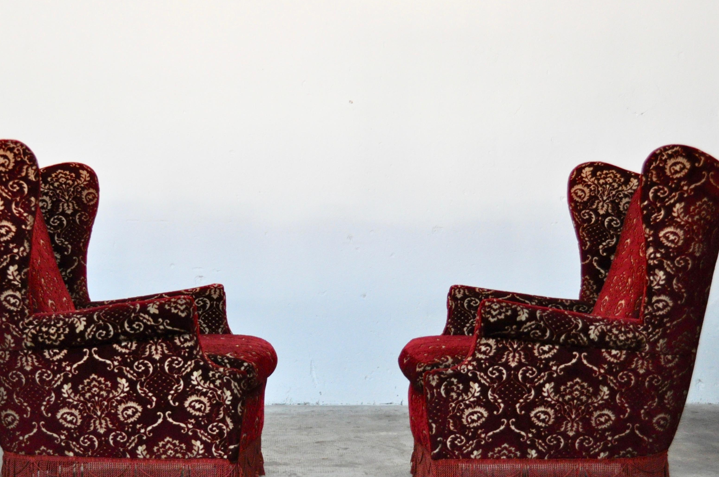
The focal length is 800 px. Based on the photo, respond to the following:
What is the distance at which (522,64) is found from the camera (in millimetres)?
3904

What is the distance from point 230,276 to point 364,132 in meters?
0.96

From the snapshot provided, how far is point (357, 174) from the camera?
12.7 feet

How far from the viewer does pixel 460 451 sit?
2.13 m

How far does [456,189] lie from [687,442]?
1.53 m

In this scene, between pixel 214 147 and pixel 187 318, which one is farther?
pixel 214 147

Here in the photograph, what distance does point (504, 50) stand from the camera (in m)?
3.90

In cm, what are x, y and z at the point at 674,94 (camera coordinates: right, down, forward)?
(156, -71, 396)

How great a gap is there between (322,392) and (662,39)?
2415mm

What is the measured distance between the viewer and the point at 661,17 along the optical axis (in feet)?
12.9

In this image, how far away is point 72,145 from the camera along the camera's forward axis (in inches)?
150

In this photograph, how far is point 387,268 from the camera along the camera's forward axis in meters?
3.88

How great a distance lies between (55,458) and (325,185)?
2035 millimetres

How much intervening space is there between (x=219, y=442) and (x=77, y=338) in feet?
1.52

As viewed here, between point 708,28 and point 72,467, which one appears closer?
point 72,467

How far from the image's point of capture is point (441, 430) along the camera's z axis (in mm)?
2124

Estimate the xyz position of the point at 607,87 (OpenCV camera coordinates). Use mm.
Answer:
(1220, -742, 3929)

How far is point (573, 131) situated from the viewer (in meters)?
3.93

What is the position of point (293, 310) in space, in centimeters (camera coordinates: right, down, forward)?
(-32, 35, 387)

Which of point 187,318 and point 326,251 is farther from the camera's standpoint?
point 326,251

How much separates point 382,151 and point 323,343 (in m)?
0.98
